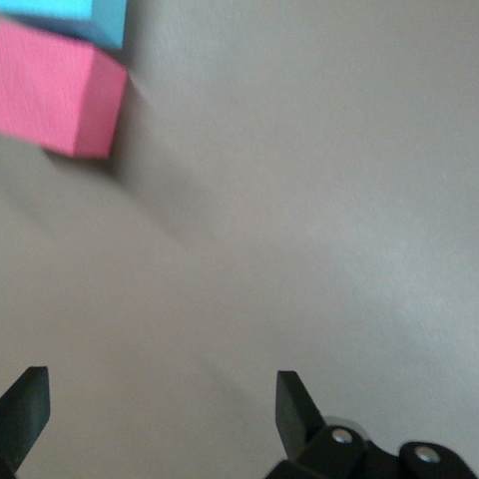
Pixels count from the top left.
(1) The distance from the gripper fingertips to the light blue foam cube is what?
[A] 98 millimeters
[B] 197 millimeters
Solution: B
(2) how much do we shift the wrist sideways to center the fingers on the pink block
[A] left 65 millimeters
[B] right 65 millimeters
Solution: A
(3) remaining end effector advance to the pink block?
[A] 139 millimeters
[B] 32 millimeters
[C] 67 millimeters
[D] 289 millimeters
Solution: C
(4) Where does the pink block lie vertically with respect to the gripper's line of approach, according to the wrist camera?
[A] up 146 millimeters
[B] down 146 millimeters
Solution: A
